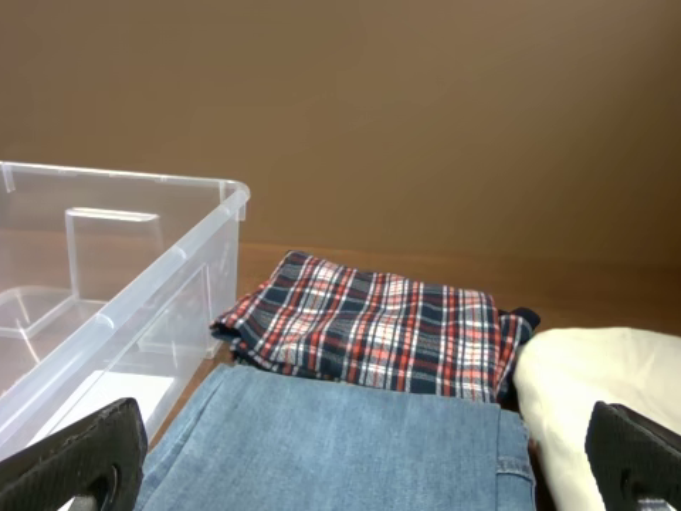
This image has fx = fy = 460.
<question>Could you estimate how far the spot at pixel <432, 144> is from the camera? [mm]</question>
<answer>564 mm</answer>
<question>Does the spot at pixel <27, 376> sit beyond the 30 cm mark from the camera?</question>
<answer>No</answer>
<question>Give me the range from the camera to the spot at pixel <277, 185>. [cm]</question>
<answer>60.3 cm</answer>
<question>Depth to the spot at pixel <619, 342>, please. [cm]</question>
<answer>37.4 cm</answer>
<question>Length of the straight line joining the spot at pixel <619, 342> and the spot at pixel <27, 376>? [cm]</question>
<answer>40.8 cm</answer>
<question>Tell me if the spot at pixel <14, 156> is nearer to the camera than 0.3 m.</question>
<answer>No</answer>
